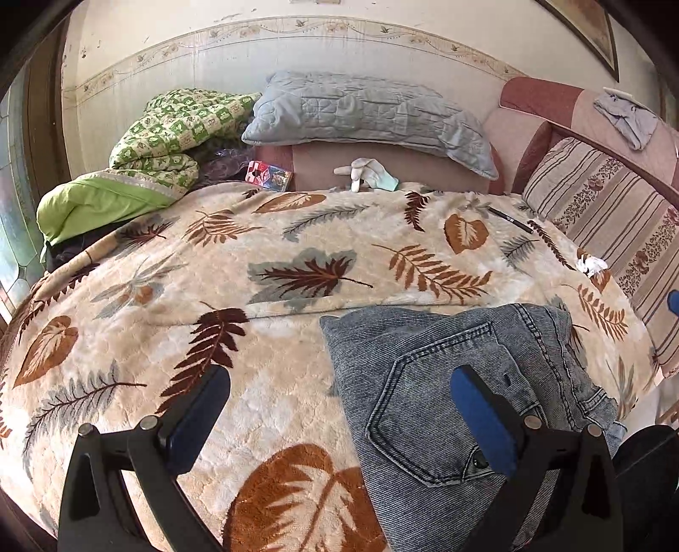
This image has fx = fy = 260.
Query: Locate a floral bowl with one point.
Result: floral bowl not visible
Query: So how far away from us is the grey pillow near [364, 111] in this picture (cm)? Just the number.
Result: 48.6
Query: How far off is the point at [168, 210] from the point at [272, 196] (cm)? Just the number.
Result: 25.1
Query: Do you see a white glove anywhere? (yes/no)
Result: yes
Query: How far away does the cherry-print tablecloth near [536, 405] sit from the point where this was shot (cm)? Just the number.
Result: not in this picture
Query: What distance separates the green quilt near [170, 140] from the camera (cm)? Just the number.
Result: 43.7
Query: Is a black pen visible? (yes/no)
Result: yes
